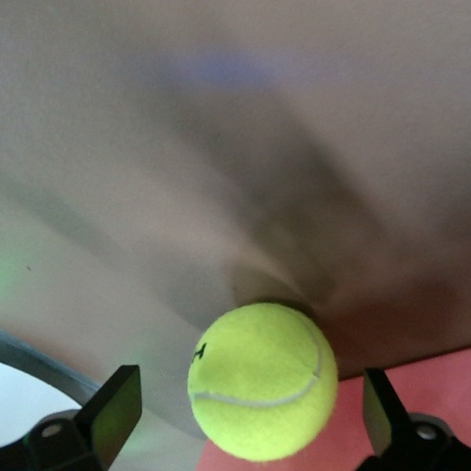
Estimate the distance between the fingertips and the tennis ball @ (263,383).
around 0.025 meters
